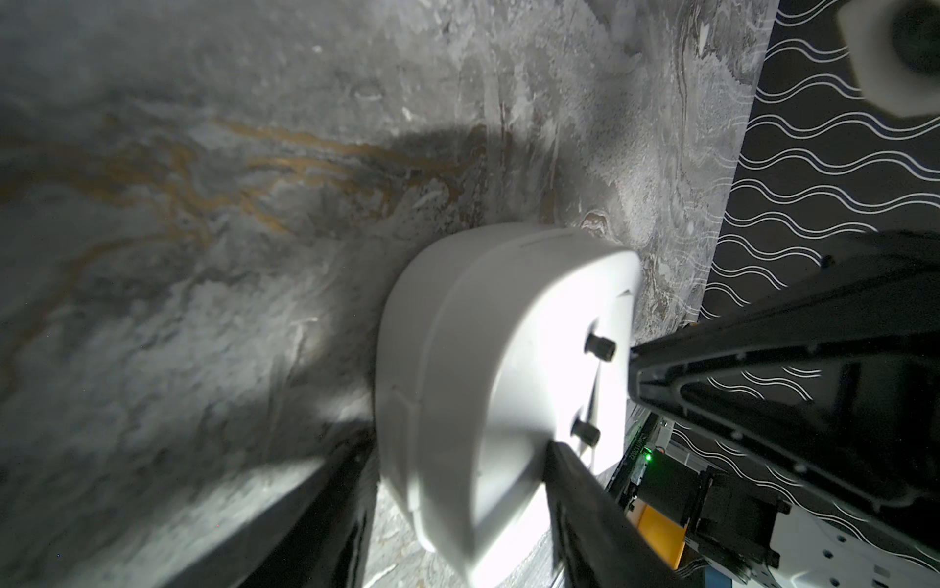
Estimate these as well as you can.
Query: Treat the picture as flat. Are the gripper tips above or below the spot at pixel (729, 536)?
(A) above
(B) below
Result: A
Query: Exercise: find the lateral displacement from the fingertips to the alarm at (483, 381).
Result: Right: 4 mm
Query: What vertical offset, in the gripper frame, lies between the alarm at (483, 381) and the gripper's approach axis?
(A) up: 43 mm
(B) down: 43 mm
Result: A
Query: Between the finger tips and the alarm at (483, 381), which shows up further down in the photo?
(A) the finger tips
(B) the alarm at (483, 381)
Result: A
